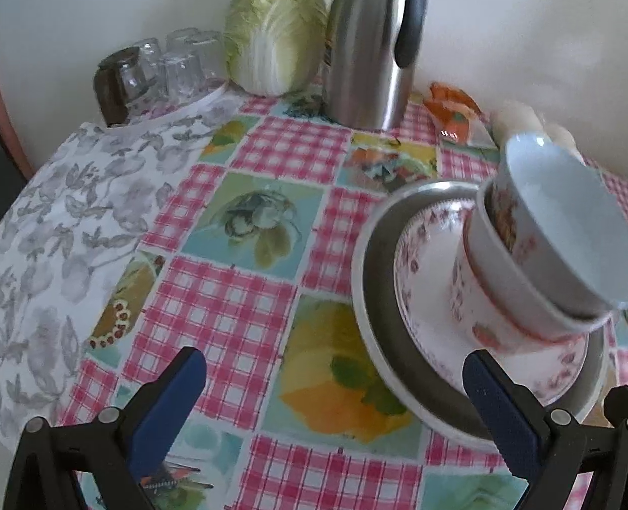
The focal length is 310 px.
Query: Could you check which is nearer to the camera, the surface at 165,186 or the surface at 520,310?
Result: the surface at 520,310
Query: Does the surface at 216,135 or the surface at 567,202 sit farther from the camera?
Result: the surface at 216,135
Query: Of the surface at 162,271 and the surface at 517,98, which is a longer way from the camera?
Result: the surface at 517,98
Query: Checking: how far is the surface at 567,202 from the surface at 162,271, in inches?
Result: 13.0in
Query: Compute the depth of the surface at 220,437 in camera coordinates. (in inches)
Result: 7.4in
